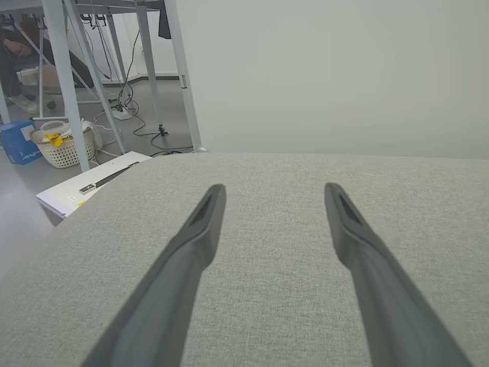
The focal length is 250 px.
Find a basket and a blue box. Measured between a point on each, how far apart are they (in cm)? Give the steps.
Basket: at (60, 156), depth ≈ 116.9 cm
Blue box: at (13, 133), depth ≈ 118.6 cm
Gap across the image ≈ 29.8 cm
Depth gap = 118.6 - 116.9 = 1.7 cm
Straight-line distance = √(gap across the image² + depth gap²) = √(29.8² + 1.7²) = 29.8 cm
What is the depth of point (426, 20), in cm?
44.2
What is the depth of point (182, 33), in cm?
47.9
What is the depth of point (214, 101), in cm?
55.1
